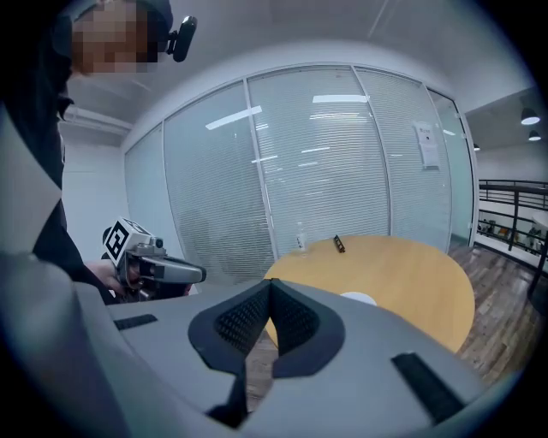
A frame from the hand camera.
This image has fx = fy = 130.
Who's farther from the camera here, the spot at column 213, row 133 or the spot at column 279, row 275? spot at column 213, row 133
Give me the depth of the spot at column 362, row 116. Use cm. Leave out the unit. 81.3
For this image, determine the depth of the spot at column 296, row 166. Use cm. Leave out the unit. 99.8
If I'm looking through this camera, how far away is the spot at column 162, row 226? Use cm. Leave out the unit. 132.9
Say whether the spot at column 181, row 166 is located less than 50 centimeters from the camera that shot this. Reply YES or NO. NO
